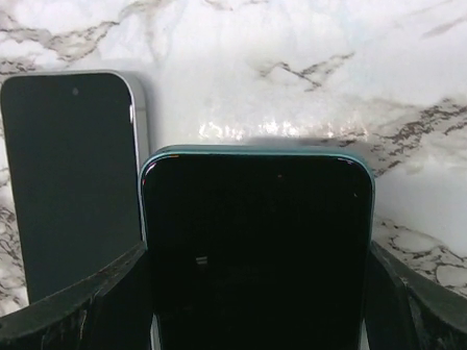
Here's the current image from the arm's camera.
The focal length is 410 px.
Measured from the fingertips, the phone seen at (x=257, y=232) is 2.1 cm away.
